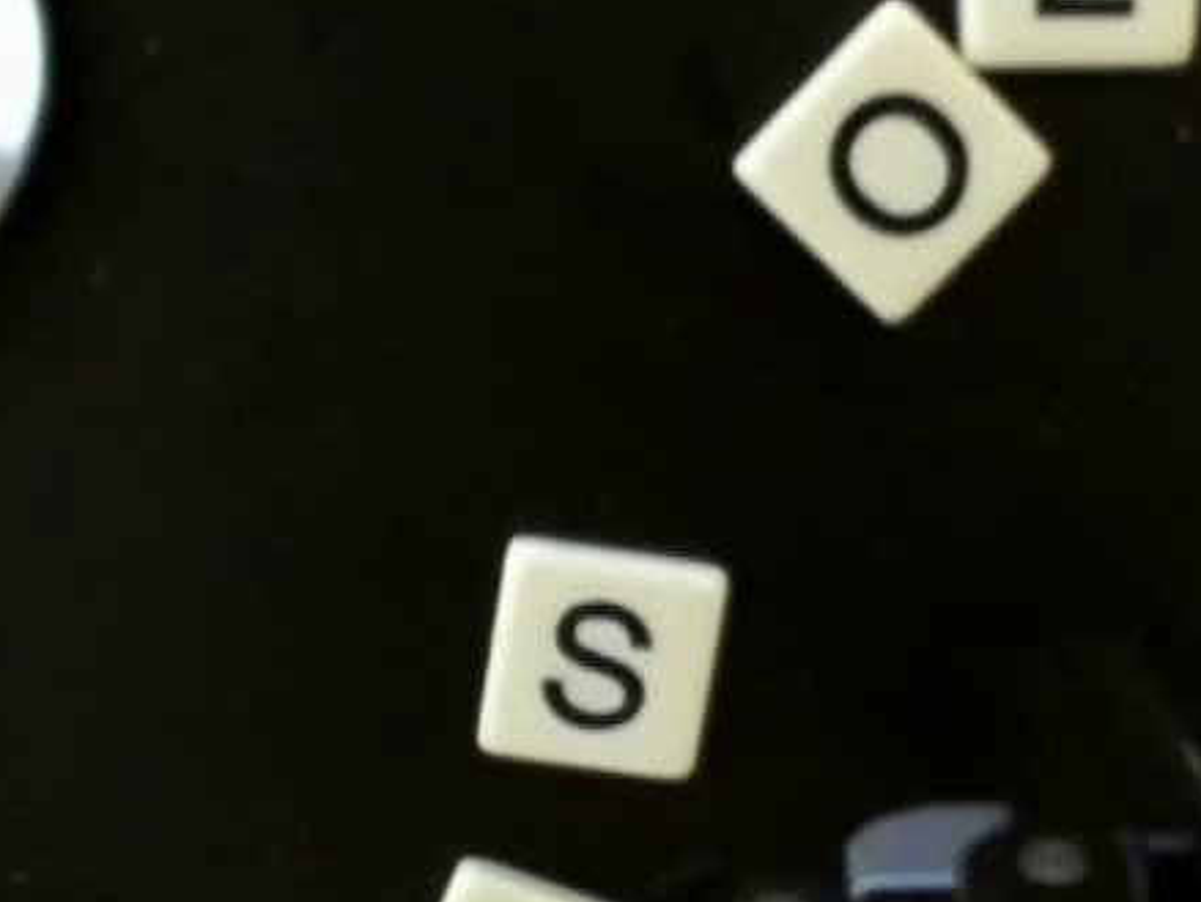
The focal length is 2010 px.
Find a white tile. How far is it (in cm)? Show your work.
Location: (889, 163)
Opposite edges: (808, 249), (981, 76)
Span in the image = √((981 - 808)² + (249 - 76)²) = 245 px
True span ≈ 1.9 cm
Distance from the camera = focal length × true span / span in the image = 2010 × 1.9 / 245 = 15.6 cm
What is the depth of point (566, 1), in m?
0.158
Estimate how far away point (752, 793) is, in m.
0.175
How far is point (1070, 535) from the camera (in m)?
0.171
